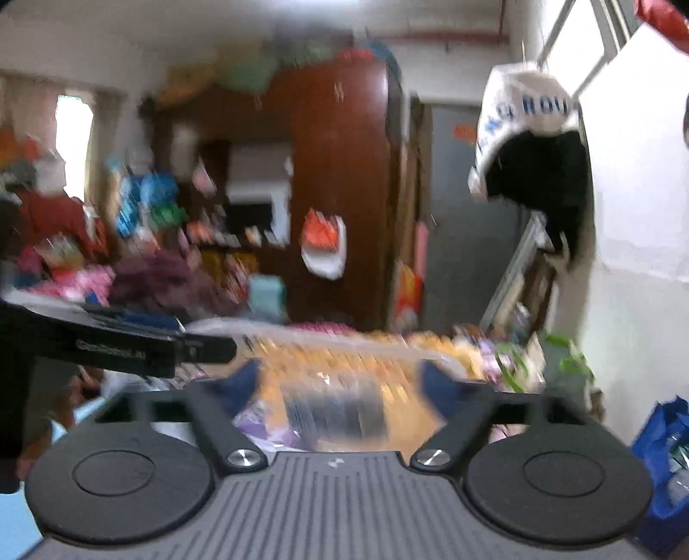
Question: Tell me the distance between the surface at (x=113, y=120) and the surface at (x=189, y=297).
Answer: Around 10.1 feet.

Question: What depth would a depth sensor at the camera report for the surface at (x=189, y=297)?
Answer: I'd estimate 4.4 feet.

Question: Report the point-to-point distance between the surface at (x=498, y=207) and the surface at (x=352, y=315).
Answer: Around 4.8 feet, point to point.

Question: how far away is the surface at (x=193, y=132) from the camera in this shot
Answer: Its depth is about 9.1 feet.

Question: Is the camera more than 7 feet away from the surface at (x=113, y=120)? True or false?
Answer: true

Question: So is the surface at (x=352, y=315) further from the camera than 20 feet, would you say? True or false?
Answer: false

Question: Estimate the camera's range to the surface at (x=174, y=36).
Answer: That's 7.9 feet.

